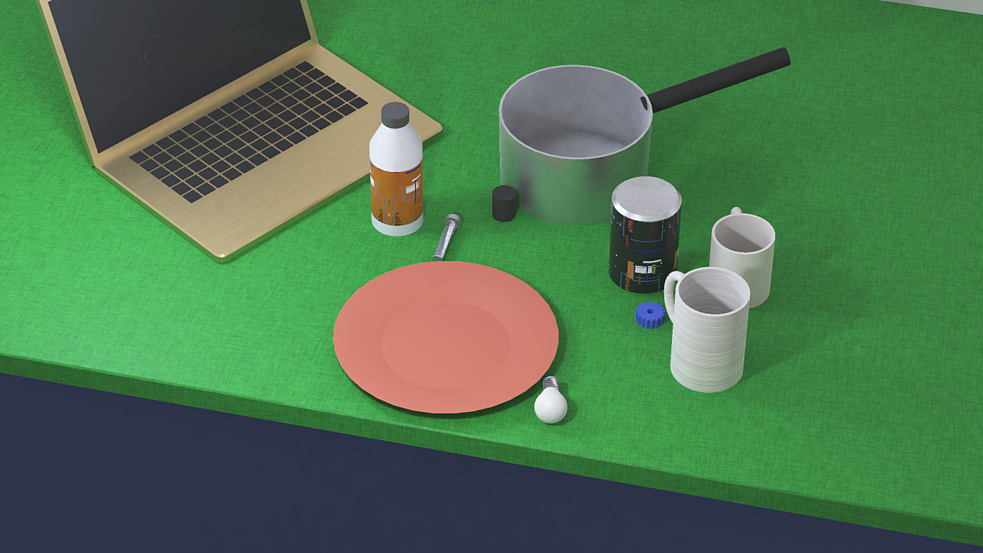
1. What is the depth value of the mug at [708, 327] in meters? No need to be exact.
2.7
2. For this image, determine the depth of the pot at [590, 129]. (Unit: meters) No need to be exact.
3.1
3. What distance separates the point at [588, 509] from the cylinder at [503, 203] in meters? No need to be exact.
1.0
